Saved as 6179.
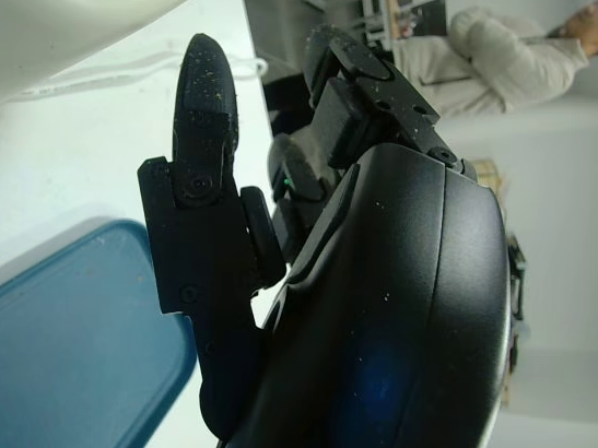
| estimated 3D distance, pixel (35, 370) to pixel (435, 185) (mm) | 236 |
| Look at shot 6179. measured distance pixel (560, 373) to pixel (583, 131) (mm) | 2504 |
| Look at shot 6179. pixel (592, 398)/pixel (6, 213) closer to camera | pixel (6, 213) |
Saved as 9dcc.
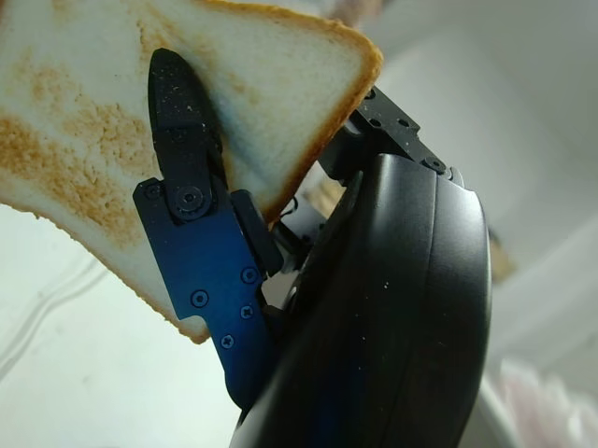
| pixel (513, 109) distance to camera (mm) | 3279 |
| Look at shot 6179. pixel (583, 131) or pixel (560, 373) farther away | pixel (560, 373) |
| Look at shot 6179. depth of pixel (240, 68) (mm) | 437 |
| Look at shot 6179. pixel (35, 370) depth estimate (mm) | 183 |
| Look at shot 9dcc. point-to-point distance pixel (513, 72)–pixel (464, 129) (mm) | 748 |
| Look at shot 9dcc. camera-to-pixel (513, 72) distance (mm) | 3054 |
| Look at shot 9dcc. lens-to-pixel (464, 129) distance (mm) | 3583 |
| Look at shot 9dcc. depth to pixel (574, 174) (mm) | 3314 |
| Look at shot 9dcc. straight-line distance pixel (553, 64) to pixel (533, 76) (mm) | 213 |
